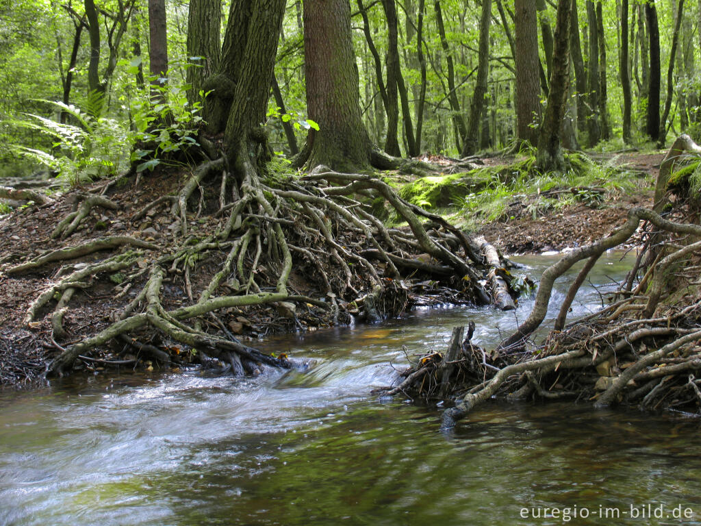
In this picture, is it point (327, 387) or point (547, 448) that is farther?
point (327, 387)

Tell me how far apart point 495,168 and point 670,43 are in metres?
26.9

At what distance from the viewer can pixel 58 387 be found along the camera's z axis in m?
4.37

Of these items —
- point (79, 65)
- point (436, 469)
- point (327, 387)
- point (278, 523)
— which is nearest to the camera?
point (278, 523)

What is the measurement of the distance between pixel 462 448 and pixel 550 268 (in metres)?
1.40

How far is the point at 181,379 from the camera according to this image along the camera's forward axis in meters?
4.51

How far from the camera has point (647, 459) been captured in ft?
8.16

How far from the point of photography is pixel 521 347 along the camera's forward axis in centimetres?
368

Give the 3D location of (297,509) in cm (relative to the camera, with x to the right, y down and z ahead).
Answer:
(-22, 102, 229)

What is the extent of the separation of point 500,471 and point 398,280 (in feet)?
14.6

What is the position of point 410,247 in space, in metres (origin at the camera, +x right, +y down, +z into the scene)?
(0.88, -0.23, 8.05)

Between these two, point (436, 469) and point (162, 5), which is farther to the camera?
point (162, 5)

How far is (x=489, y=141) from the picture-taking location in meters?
21.2

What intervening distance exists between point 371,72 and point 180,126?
98.6 feet

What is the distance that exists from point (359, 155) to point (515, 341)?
845cm

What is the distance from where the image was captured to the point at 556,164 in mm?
12898

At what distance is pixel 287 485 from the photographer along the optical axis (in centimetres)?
252

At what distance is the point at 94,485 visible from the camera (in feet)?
8.86

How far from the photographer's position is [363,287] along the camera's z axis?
22.5ft

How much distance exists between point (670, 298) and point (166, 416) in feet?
11.8

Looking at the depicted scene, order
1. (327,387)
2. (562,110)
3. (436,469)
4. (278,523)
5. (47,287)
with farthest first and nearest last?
1. (562,110)
2. (47,287)
3. (327,387)
4. (436,469)
5. (278,523)

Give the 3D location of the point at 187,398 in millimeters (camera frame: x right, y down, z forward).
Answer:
(-1192, 987, 4016)

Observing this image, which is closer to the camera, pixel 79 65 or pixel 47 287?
pixel 47 287
